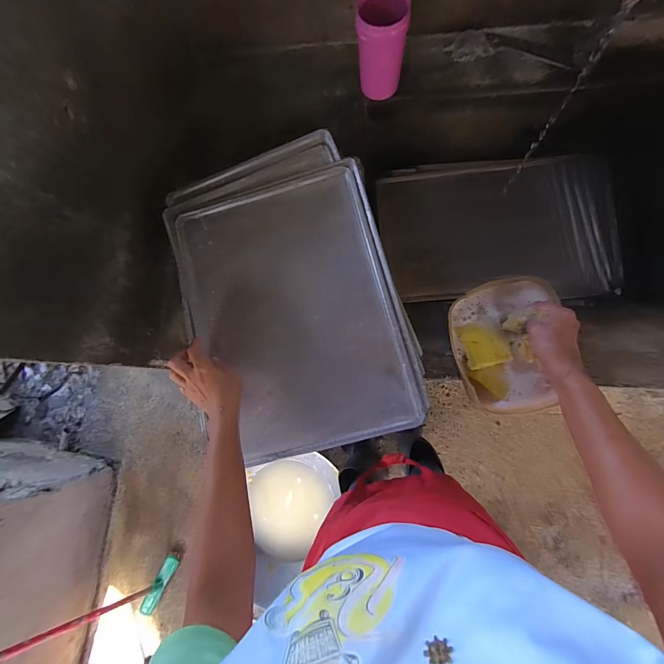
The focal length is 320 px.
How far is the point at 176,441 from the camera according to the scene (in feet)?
4.48

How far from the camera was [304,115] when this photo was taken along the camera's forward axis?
0.66 metres

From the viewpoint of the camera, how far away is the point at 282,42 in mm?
655

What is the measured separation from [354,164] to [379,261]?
0.18 m

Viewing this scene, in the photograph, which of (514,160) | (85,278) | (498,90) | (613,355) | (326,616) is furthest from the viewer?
(514,160)

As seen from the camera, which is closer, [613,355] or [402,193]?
[613,355]

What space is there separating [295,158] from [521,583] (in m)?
0.64

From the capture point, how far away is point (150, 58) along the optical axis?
0.54 meters

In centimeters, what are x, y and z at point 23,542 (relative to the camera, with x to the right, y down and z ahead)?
(-94.3, 64.6, 97.9)

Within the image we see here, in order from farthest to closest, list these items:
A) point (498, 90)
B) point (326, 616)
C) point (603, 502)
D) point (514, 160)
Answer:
point (514, 160)
point (498, 90)
point (603, 502)
point (326, 616)

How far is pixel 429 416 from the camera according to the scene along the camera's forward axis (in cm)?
121.4

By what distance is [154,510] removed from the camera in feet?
4.35

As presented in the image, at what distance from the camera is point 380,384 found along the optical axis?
507 millimetres

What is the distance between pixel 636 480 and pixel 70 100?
825 mm

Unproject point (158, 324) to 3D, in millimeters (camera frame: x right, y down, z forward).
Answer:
(-336, -14, 618)

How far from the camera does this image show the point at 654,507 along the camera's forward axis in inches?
12.49

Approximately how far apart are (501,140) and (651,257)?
1.288ft

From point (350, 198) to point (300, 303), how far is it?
20.0 centimetres

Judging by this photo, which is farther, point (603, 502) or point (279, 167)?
point (279, 167)

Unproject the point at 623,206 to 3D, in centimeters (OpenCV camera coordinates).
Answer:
(64.5, -27.7, 70.7)

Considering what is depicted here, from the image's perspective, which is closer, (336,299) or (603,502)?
(603,502)

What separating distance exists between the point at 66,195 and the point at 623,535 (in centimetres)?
76.8

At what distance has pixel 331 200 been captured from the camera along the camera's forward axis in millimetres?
556
